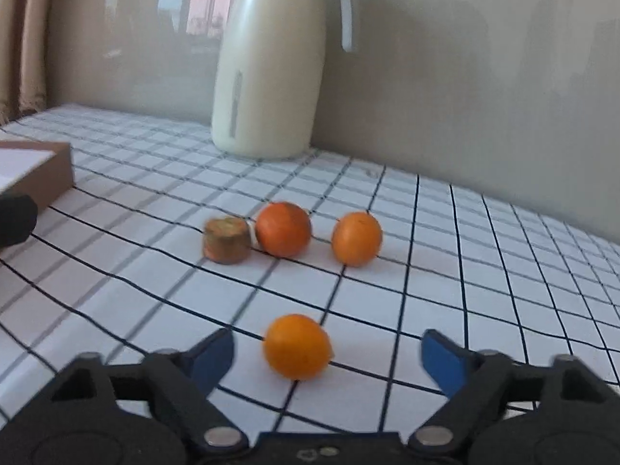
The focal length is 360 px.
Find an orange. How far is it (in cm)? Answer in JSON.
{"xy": [296, 346], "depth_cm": 16.5}
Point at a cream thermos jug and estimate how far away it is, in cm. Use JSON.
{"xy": [272, 49], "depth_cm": 35.2}
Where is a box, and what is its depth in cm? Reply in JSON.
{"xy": [50, 173], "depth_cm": 24.9}
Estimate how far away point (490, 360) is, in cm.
8.8
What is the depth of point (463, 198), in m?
0.44
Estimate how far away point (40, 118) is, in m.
0.48
